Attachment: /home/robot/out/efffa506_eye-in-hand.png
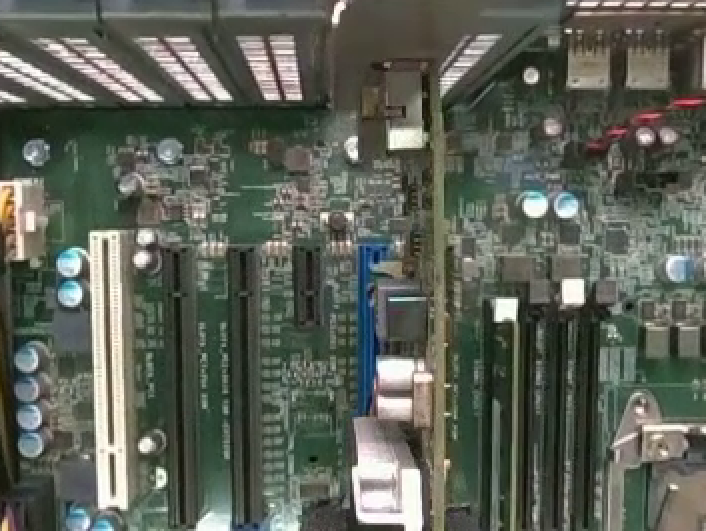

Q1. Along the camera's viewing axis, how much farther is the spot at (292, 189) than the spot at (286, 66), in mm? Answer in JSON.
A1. {"result_mm": 65}

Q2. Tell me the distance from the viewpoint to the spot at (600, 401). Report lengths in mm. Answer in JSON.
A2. {"result_mm": 257}

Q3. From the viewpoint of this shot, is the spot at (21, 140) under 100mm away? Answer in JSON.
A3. {"result": false}

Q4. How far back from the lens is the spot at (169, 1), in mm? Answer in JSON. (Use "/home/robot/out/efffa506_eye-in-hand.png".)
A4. {"result_mm": 140}

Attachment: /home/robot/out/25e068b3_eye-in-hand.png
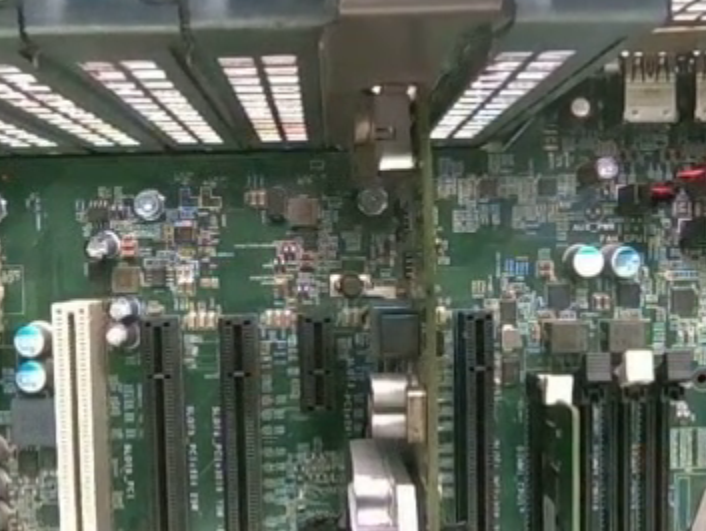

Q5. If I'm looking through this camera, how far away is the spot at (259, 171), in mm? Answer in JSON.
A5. {"result_mm": 209}

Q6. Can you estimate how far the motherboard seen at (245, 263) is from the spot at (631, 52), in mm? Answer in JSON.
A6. {"result_mm": 110}

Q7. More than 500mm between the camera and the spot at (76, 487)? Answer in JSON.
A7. {"result": false}

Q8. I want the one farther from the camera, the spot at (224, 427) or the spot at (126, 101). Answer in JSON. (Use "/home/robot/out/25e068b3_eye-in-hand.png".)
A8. {"result": "spot at (224, 427)"}

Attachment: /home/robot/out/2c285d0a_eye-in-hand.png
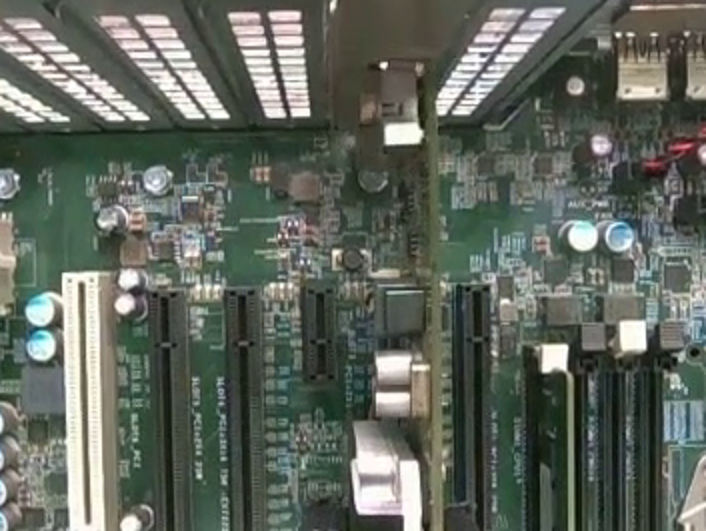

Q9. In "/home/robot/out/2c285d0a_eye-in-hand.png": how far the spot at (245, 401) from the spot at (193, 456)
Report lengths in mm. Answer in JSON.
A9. {"result_mm": 21}

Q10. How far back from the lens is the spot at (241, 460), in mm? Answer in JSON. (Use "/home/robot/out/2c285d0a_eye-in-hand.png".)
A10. {"result_mm": 214}

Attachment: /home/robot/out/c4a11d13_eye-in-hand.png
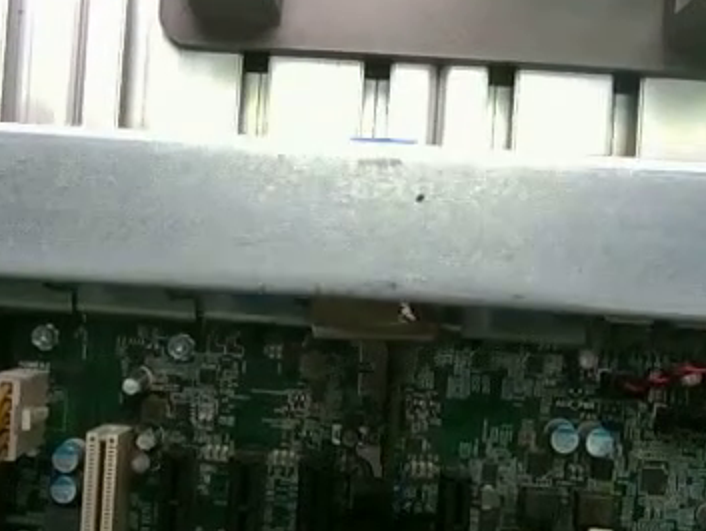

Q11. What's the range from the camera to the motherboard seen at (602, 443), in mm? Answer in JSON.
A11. {"result_mm": 223}

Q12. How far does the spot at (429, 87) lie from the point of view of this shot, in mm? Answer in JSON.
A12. {"result_mm": 258}

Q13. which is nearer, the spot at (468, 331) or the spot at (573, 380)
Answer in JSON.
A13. {"result": "spot at (468, 331)"}

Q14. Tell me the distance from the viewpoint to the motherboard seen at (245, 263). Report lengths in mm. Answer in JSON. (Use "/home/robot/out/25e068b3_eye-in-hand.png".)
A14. {"result_mm": 209}

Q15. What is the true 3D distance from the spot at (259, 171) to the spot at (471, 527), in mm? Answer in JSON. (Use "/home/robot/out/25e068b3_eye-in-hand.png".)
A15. {"result_mm": 110}

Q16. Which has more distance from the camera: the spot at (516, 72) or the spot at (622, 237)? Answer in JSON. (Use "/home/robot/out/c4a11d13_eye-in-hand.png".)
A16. {"result": "spot at (516, 72)"}

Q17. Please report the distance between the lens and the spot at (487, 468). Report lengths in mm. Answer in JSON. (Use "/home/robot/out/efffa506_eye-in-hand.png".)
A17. {"result_mm": 256}

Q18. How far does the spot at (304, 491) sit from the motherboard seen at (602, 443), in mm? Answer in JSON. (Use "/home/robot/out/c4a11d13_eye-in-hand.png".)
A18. {"result_mm": 87}

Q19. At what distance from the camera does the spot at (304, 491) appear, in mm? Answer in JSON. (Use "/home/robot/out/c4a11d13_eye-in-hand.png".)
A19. {"result_mm": 230}

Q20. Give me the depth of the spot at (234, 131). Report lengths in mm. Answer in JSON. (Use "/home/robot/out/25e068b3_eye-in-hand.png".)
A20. {"result_mm": 178}

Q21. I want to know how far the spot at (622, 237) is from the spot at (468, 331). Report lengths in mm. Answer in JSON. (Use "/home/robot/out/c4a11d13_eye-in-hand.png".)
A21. {"result_mm": 46}

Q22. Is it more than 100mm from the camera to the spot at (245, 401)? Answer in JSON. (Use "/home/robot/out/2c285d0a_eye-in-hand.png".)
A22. {"result": true}

